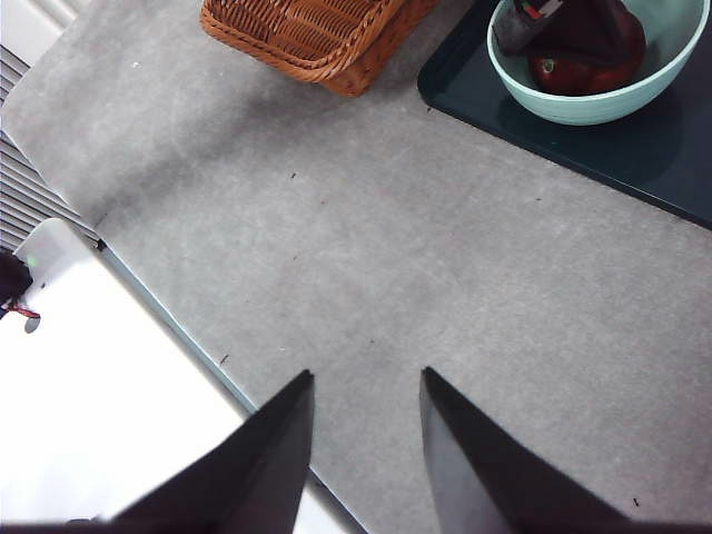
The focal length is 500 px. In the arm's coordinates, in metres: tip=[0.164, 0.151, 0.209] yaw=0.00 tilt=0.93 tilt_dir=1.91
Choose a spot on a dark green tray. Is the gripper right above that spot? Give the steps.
Dark green tray: at (653, 155)
Going straight down, the gripper lands at: (502, 468)
Error right in the image: about 0.112 m
Error up in the image: about 0.172 m
Image right, in the arm's axes = (cos(yaw), sin(yaw)) = (cos(0.00), sin(0.00)) = (1.000, 0.000)
Image up, in the arm's axes = (-sin(yaw), cos(yaw)) = (0.000, 1.000)
Move = error right * image right + error up * image up = 0.112 * (1.000, 0.000) + 0.172 * (0.000, 1.000) = (0.112, 0.172) m
New position = tip + move = (0.164, 0.151) + (0.112, 0.172) = (0.276, 0.323) m
Distance to move = sqrt(0.112^2 + 0.172^2) = 0.205 m
Lined up (within 0.02 m)? 0.205 >= 0.02, so no
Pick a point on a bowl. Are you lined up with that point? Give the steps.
Bowl: at (673, 22)
Going straight down, the gripper lands at: (502, 468)
Error right in the image: about 0.136 m
Error up in the image: about 0.237 m
Image right, in the arm's axes = (cos(yaw), sin(yaw)) = (cos(0.00), sin(0.00)) = (1.000, 0.000)
Image up, in the arm's axes = (-sin(yaw), cos(yaw)) = (0.000, 1.000)
Move = error right * image right + error up * image up = 0.136 * (1.000, 0.000) + 0.237 * (0.000, 1.000) = (0.136, 0.237) m
New position = tip + move = (0.164, 0.151) + (0.136, 0.237) = (0.300, 0.388) m
Distance to move = sqrt(0.136^2 + 0.237^2) = 0.273 m
Lined up (within 0.02 m)? 0.273 >= 0.02, so no
